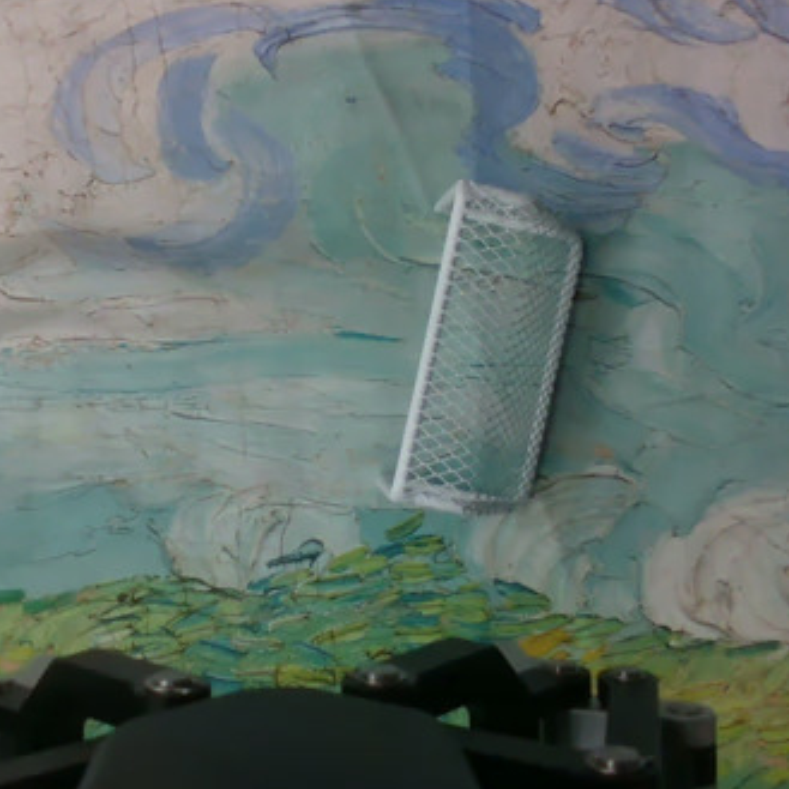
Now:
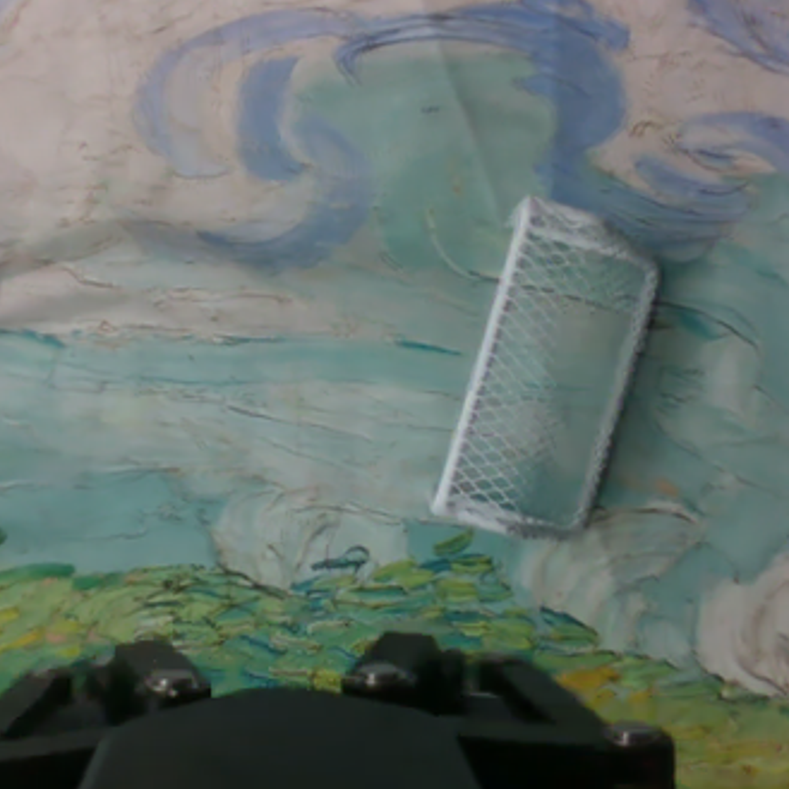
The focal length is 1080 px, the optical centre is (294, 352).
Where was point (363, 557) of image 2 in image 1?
[317, 549]
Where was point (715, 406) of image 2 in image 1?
[643, 370]
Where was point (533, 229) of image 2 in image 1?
[468, 213]
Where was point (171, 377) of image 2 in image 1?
[110, 388]
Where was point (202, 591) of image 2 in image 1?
[159, 601]
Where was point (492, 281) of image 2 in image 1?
[428, 266]
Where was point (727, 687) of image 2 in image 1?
[675, 636]
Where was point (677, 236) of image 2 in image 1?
[597, 209]
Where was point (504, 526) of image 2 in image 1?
[460, 506]
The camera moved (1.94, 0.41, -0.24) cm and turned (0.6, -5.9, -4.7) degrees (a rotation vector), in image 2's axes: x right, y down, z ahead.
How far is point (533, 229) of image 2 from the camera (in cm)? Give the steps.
Same point in image 1: (468, 213)
Lens distortion: small
Corrected for the turn = (468, 213) rotated by (-0.6, 5.9, 4.7) degrees = (595, 241)
Shift in x = 595 - 533 = 62 px
Pixels from centre = 595 - 294 = 301 px
Depth = (focal length * move right - pixels from centre * move ahead) / shift = (1080 * 1.94 - 301 * (-0.24)) / 62 = (2095.2 - (-72.24)) / 62 = 2167.44 / 62 = 35.0 cm
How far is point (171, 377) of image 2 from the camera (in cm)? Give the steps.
Same point in image 1: (110, 388)
Lens distortion: small
Corrected for the turn = (110, 388) rotated by (-0.6, 5.9, 4.7) degrees = (220, 388)
Shift in x = 220 - 171 = 49 px
Pixels from centre = 220 - 294 = -74 px
Depth = (focal length * move right - pixels from centre * move ahead) / shift = (1080 * 1.94 - (-74) * (-0.24)) / 49 = (2095.2 - 17.76) / 49 = 2077.44 / 49 = 42.4 cm
